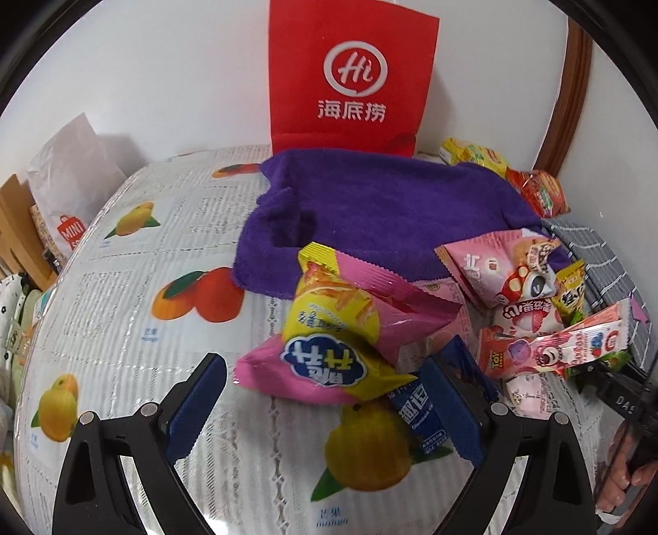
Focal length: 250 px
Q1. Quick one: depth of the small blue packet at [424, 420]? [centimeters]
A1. About 11.9cm

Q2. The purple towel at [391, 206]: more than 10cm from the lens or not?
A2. Yep

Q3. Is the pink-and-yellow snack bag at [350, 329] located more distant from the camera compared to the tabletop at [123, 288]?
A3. Nope

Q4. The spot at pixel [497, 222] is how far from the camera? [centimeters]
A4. About 28.0cm

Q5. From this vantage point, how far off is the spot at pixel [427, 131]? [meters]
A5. About 0.413m

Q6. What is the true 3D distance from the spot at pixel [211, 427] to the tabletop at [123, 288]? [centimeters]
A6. About 15.5cm

